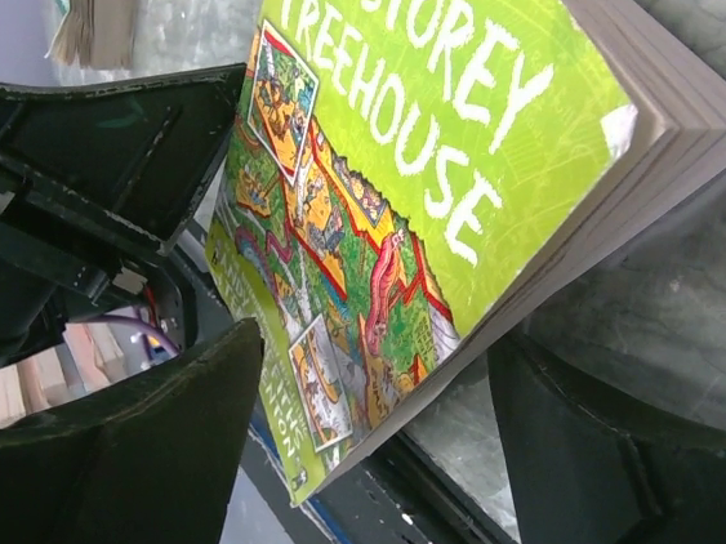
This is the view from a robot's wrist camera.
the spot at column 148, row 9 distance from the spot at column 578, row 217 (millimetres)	305
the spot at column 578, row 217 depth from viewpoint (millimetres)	81
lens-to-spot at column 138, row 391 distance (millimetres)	92
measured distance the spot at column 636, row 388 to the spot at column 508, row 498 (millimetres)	67
